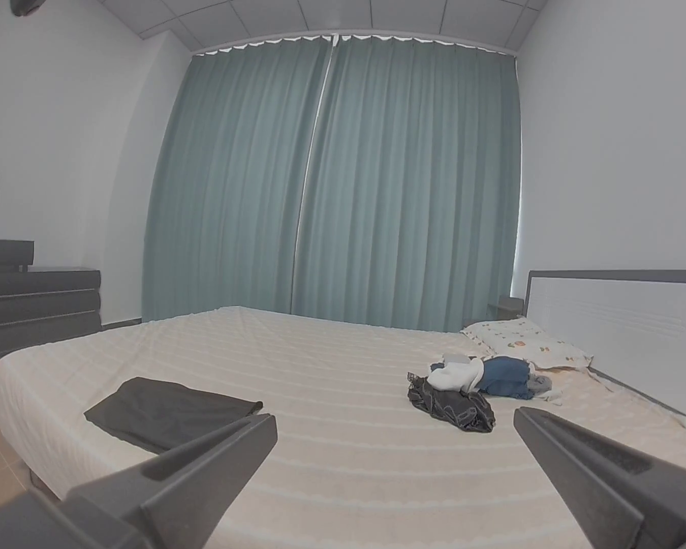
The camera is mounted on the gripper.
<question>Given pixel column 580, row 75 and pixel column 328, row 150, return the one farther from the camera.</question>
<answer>pixel column 328, row 150</answer>
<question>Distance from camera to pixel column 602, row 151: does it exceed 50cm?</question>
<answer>yep</answer>
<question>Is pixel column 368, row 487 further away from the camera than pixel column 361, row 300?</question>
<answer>nope</answer>
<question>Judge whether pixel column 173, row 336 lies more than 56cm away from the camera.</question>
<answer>yep</answer>
